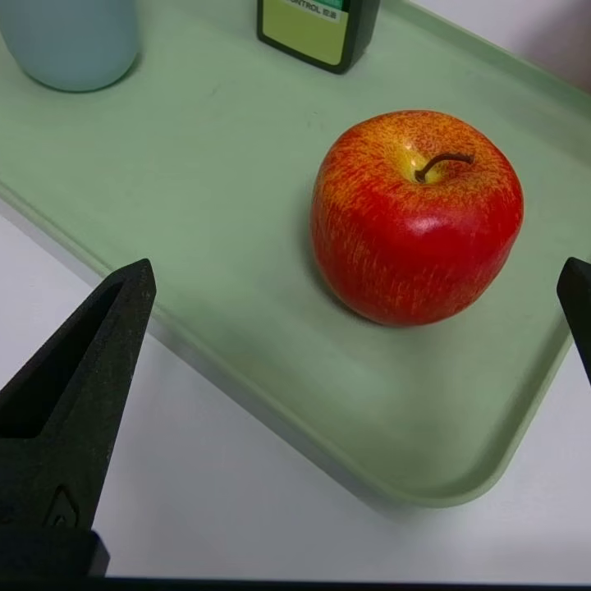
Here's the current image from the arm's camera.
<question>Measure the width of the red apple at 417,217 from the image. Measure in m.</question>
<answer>Around 0.072 m, I'd say.</answer>
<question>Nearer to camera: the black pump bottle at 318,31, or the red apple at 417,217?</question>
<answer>That's the red apple.</answer>
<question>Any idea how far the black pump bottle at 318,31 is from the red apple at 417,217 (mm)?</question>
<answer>Close to 175 mm.</answer>
